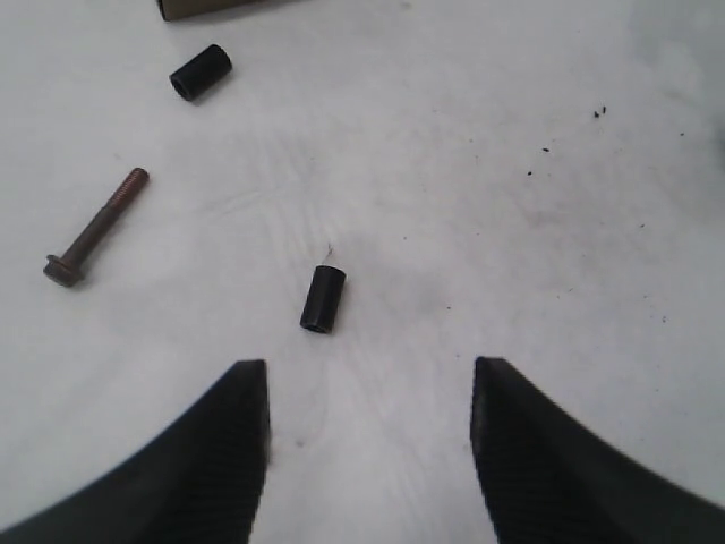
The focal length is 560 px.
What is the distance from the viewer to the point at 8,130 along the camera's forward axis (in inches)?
12.11

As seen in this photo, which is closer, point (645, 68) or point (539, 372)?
point (539, 372)

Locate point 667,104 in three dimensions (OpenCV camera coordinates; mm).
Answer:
(213, -100, 395)

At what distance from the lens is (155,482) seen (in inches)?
2.89

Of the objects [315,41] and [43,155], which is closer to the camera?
[43,155]

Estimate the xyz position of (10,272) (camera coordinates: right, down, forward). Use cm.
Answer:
(-17.8, 1.2, 28.5)

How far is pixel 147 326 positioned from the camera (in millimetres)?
287

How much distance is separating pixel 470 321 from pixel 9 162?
0.871 ft

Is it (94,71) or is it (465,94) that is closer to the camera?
(94,71)

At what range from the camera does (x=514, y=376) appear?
0.105 meters

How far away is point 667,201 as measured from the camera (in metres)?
0.369

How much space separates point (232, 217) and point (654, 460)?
0.269m

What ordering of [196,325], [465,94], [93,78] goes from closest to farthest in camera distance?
[196,325] < [93,78] < [465,94]

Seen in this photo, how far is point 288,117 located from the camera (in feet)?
1.115

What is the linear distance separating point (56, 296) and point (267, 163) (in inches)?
5.15

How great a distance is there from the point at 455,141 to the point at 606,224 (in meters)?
0.109

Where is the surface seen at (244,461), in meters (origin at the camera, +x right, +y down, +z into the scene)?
(-0.021, 0.037, 0.098)

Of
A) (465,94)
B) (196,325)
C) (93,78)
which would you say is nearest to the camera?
(196,325)

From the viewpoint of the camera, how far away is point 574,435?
84 millimetres

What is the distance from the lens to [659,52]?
1.344 feet

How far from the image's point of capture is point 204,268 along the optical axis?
0.302 metres

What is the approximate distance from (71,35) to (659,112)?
0.383 metres

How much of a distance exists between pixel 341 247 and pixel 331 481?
12.3 centimetres
